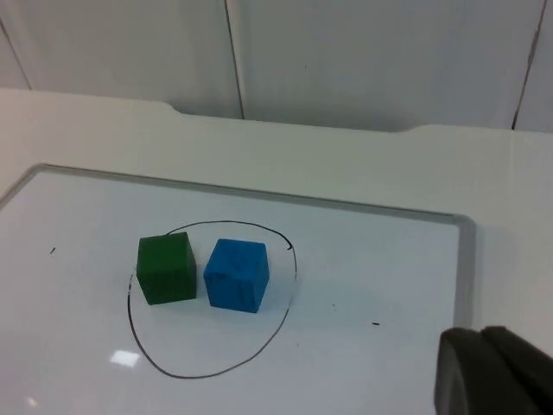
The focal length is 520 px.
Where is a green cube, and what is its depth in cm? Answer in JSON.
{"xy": [166, 269], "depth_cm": 50.4}
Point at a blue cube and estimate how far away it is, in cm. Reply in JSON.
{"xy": [235, 273], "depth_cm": 49.0}
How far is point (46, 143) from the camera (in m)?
0.784
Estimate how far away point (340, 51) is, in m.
0.723
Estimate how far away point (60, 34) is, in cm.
82.5
